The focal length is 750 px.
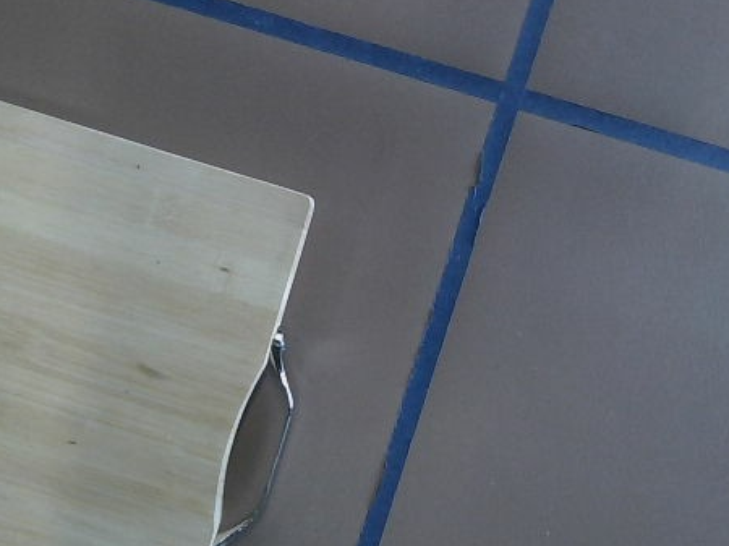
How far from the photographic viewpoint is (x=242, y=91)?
0.36 meters

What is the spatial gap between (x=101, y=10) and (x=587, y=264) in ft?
0.86

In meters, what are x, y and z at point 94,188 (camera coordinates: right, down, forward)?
(-0.126, -0.039, 0.348)

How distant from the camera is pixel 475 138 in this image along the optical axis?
357 millimetres

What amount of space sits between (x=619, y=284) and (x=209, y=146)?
207 mm

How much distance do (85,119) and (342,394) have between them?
0.18m

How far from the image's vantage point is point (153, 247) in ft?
1.14

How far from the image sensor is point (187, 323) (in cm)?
34.9

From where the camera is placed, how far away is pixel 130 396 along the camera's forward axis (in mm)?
351

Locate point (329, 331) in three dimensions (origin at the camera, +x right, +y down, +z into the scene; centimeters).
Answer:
(-1.7, 2.8, 36.1)

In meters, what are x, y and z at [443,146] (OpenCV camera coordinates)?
(0.037, -0.060, 0.357)

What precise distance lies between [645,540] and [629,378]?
0.08m

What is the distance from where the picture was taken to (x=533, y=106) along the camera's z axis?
0.36 metres

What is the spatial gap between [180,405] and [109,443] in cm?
3.9

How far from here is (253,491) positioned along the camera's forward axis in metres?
0.36

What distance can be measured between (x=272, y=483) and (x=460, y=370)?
10.7 cm

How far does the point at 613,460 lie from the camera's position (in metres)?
0.36

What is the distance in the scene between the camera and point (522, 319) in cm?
36.0
